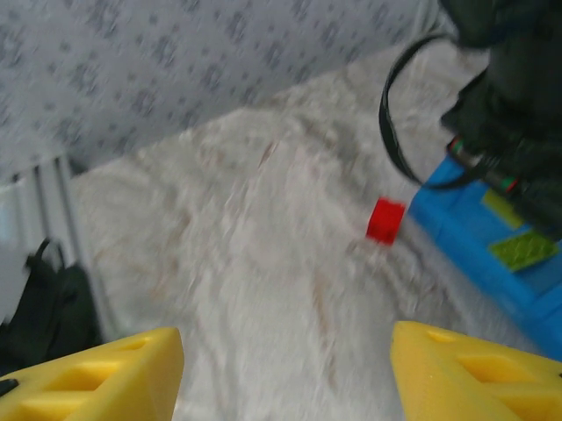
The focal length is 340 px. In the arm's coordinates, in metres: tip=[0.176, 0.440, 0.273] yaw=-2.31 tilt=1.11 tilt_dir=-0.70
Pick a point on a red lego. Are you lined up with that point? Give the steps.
Red lego: at (387, 215)
Spot straight below the gripper: below the image
Offset right in the image ≈ 0.101 m
Offset up in the image ≈ 0.200 m
Image right, in the arm's axes = (cos(yaw), sin(yaw)) = (cos(-2.31), sin(-2.31)) = (-0.674, -0.739)
Image up, in the arm's axes = (-sin(yaw), cos(yaw)) = (0.739, -0.674)
Move = offset right × image right + offset up × image up = 0.101 × (-0.674, -0.739) + 0.200 × (0.739, -0.674) = (0.080, -0.209) m
New position = tip + move = (0.176, 0.440) + (0.080, -0.209) = (0.256, 0.231) m
Distance to move = √(0.080² + (-0.209)²) = 0.224 m
Lined up (within 0.02 m)? 0.224 ≥ 0.02, so no
